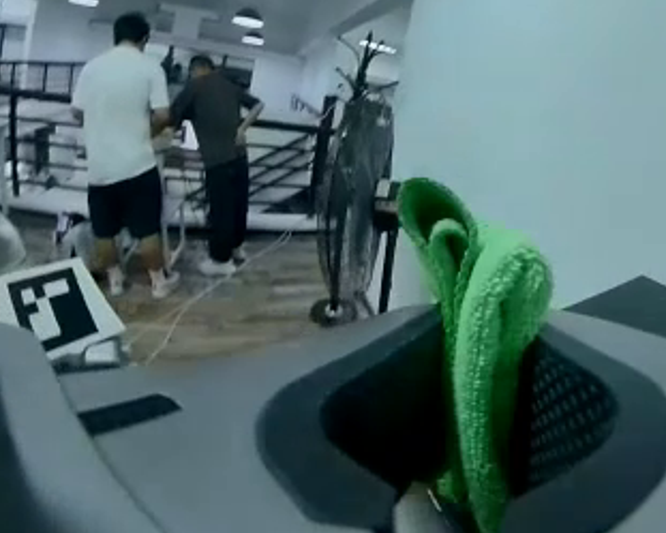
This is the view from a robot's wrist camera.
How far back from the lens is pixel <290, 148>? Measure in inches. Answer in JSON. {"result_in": 134.5}
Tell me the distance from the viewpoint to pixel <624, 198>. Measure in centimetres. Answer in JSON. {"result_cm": 50.9}
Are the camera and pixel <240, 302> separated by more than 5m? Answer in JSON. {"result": false}
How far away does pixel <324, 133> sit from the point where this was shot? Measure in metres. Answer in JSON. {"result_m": 3.015}
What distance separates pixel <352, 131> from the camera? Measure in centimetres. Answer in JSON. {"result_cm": 104.0}
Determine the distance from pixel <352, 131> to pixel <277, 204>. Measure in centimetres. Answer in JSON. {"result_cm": 283.9}
